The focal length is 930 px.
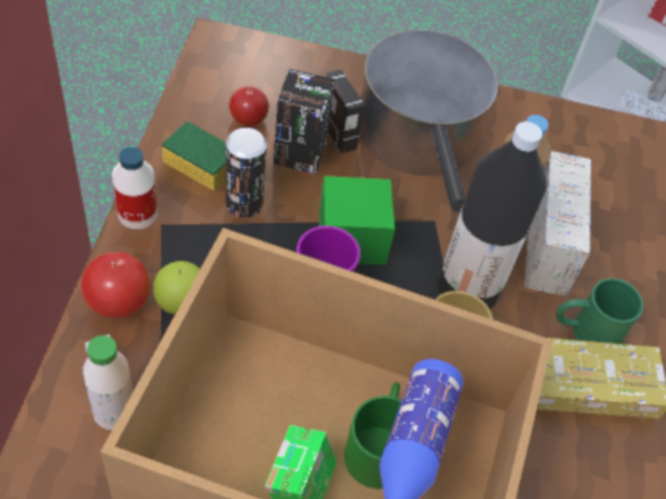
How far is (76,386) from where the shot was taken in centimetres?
113.6

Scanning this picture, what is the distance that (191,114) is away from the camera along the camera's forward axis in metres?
1.425

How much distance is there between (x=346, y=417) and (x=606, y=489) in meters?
0.332

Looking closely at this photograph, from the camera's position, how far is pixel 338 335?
45.64 inches

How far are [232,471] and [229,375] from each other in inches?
5.01

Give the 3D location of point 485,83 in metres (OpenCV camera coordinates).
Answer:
(0.233, -0.255, 1.416)

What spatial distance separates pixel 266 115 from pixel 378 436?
53.7 cm

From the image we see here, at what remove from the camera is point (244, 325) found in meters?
1.203

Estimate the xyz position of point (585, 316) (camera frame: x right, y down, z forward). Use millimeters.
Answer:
(335, 89, 1212)

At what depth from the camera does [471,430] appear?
114.4 cm

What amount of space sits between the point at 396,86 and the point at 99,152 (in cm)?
131.5

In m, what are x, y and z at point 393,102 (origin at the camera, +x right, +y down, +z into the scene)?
(0.097, -0.235, 1.480)

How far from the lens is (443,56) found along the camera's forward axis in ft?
4.770

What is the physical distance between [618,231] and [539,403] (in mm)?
348

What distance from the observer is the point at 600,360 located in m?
1.186

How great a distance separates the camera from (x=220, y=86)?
57.76 inches

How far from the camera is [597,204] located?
1400 mm

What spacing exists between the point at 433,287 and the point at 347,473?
304 mm
